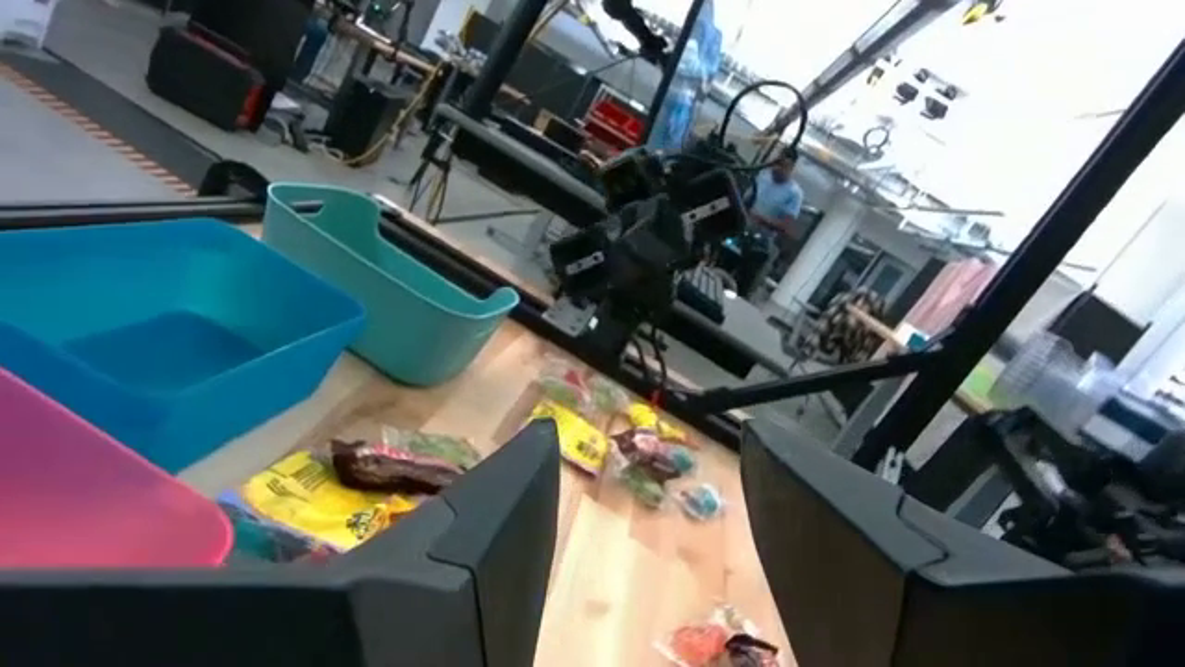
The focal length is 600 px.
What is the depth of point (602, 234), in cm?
56.8
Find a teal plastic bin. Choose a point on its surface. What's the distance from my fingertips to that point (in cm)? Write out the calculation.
Where the fingertips would meet: at (653, 444), depth: about 11.0 cm
Teal plastic bin: at (430, 323), depth: about 44.3 cm
Ahead = object depth - fingertip depth = 44.3 - 11.0 = 33.3 cm
Right of the fingertips: about -13.4 cm
Down from the fingertips: about -3.1 cm
Straight-line distance = sqrt(ahead^2 + right^2 + down^2) = sqrt(33.3^2 + (-13.4)^2 + (-3.1)^2) = 36.0 cm
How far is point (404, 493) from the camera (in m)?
0.349
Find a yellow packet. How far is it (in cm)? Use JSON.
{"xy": [293, 493], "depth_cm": 30.5}
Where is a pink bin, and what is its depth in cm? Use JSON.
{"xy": [97, 512], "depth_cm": 20.8}
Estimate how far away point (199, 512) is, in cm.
19.9
